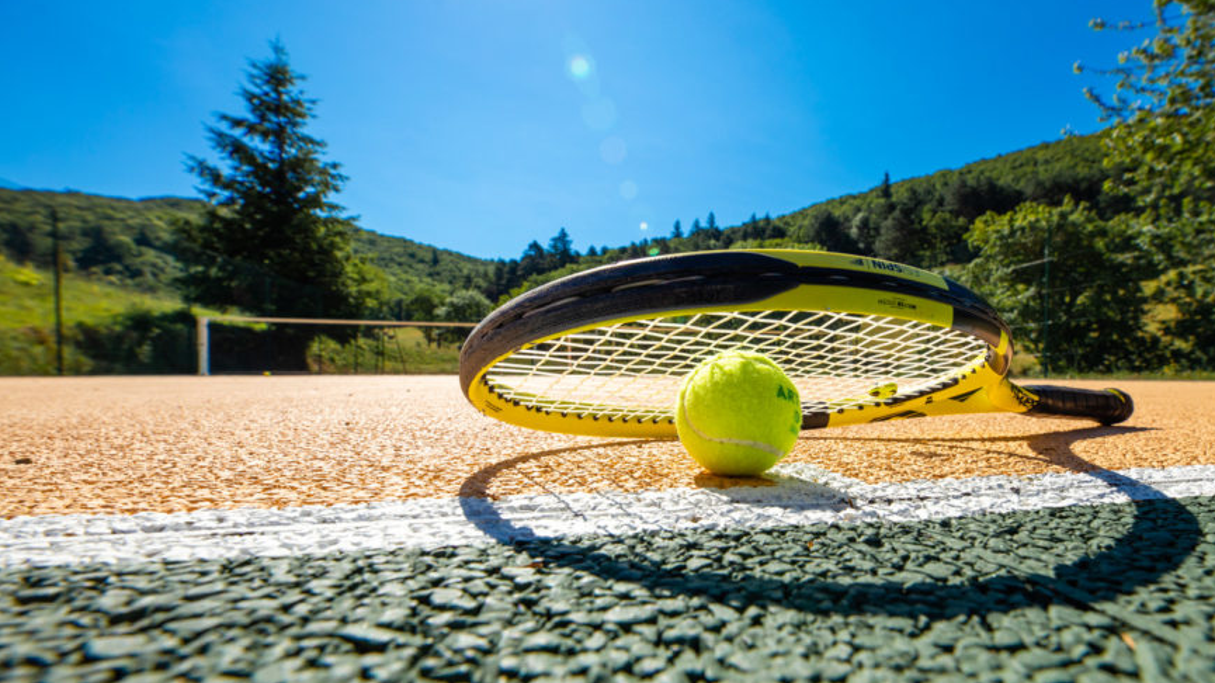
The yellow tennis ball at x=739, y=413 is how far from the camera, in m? 0.428 m.
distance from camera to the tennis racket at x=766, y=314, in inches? 19.0 in.
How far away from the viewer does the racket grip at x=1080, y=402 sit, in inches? 27.2 in.
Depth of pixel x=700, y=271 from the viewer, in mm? 362 mm.
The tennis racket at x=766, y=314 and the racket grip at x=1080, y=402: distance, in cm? 38.7 cm.
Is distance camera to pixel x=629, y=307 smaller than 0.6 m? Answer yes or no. Yes.
